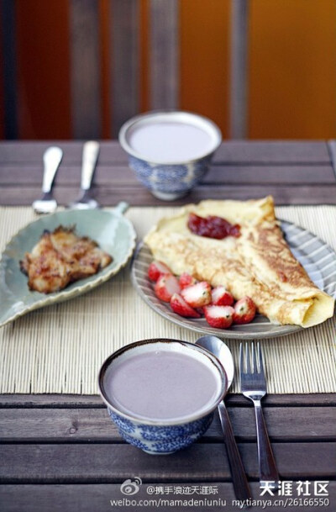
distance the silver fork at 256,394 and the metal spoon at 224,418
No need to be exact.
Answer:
46 mm
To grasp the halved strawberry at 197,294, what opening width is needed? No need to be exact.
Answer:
28 mm
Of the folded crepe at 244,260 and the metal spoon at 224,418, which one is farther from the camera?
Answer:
The folded crepe
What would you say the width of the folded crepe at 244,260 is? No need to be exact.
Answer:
109 mm
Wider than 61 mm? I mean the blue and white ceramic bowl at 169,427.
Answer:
Yes
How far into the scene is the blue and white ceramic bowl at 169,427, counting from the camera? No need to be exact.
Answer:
864 mm
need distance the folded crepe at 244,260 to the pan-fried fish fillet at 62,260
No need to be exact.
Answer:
197 mm
